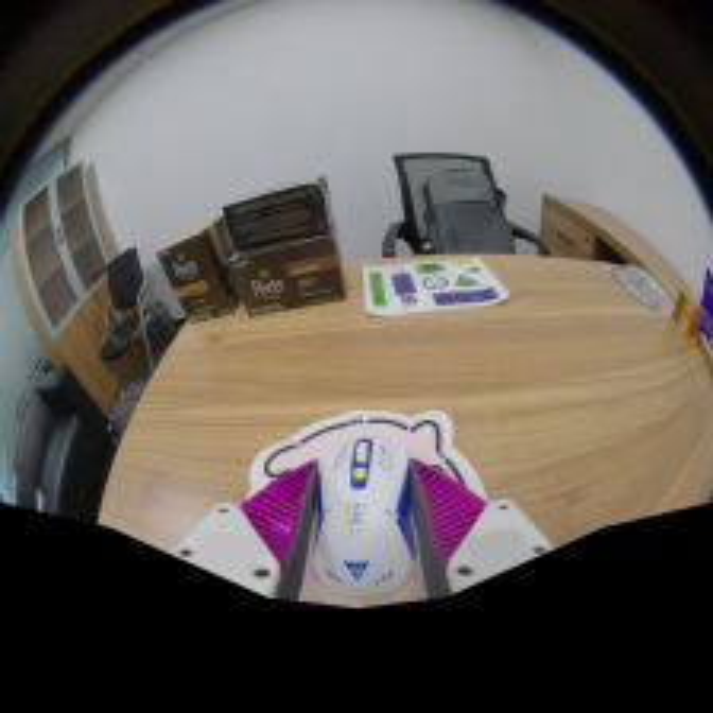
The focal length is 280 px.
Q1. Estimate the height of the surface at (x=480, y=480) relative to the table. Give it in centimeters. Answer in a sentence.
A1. Its height is 0.0 cm.

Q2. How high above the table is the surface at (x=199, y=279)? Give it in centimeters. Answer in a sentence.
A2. It's 7.7 cm up.

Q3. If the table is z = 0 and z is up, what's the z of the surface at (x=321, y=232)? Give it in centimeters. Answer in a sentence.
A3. Its height is 10.3 cm.

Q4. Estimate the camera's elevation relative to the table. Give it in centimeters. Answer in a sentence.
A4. The camera is at 21.1 cm.

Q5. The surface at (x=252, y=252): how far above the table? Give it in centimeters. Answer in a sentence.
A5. Its height is 10.0 cm.

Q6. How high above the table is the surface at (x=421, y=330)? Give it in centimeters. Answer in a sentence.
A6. It's 0.0 cm up.

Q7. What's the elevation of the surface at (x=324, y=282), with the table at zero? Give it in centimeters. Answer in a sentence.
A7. Its height is 3.5 cm.

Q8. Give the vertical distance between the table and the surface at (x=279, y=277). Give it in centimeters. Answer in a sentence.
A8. It's 5.6 cm up.

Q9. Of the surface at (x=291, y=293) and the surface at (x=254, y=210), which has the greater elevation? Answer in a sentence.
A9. It's the surface at (x=254, y=210).

